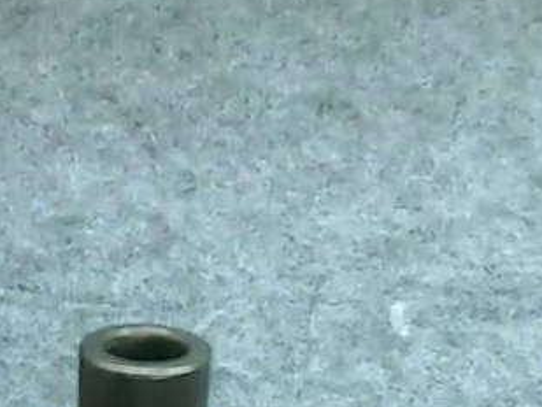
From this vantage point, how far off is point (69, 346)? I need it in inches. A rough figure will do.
~8 inches
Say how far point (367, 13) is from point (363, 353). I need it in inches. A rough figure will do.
~4 inches
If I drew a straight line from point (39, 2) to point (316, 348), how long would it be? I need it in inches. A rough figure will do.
~5 inches
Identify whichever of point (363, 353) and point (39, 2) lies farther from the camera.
Point (39, 2)
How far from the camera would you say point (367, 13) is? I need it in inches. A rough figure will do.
~10 inches
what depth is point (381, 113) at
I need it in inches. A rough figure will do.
~9 inches
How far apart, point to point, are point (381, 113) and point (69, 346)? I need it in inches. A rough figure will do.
~4 inches
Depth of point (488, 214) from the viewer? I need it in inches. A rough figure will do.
~9 inches
